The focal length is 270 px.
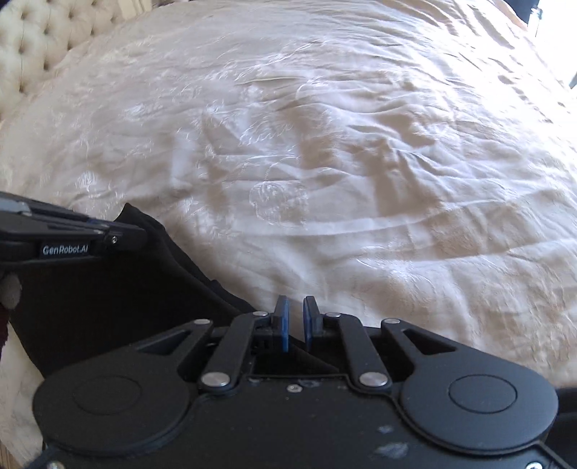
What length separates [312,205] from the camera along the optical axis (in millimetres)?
237

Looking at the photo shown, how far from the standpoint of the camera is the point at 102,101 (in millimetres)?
429

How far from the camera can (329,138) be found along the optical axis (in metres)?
0.273

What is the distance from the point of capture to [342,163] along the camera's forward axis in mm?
257

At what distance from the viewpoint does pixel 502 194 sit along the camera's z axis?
0.220m

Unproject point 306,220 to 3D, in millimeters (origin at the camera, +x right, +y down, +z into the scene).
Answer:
(9, -15, 230)

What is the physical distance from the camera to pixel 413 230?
0.708 ft

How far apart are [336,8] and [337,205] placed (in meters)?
0.784

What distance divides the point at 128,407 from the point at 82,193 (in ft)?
1.185

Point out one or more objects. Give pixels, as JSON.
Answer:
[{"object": "tufted headboard", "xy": [40, 40]}]

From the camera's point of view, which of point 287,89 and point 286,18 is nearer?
point 287,89

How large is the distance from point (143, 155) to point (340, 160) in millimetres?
243

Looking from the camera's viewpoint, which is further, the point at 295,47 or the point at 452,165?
the point at 295,47

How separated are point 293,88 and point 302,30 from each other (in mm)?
324

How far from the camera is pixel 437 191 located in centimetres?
22.9

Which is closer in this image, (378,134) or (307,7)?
(378,134)

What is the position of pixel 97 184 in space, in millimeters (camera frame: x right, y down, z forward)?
(-265, -71, 282)

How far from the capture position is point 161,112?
13.49 inches
